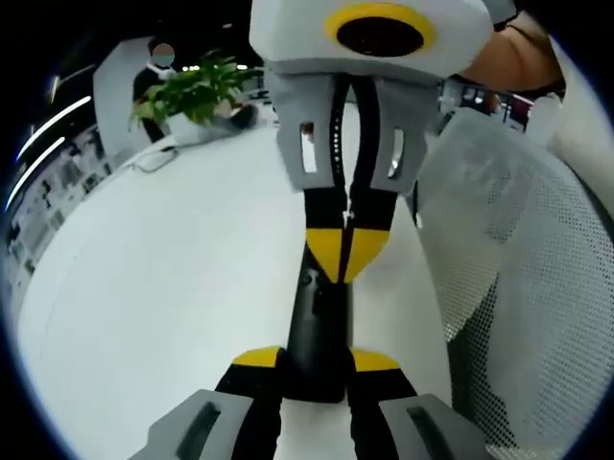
[INFO] closer: the spot at pixel <203, 215> or the spot at pixel <378, 192>: The spot at pixel <378, 192>.
[INFO] the spot at pixel <213, 237>–the spot at pixel <323, 420> distance: 20.3 centimeters.
[INFO] real distance the spot at pixel <265, 172> to the spot at pixel <203, 215>: 13.0 centimeters.
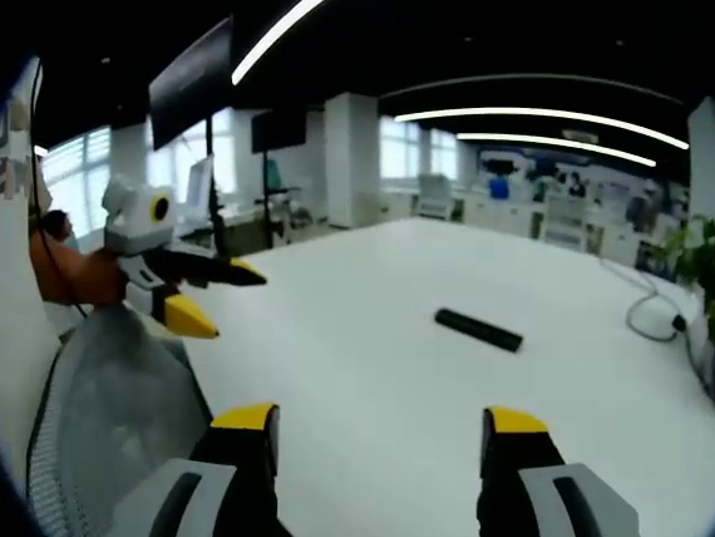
[INFO] closer: the spot at pixel <573, 360> or the spot at pixel <358, 232>: The spot at pixel <573, 360>.
[INFO] the spot at pixel <452, 502>–the spot at pixel <546, 161> distance: 469.2 centimeters.
[INFO] real distance the spot at pixel <325, 336> to the spot at pixel <167, 345>: 28.8 centimeters.
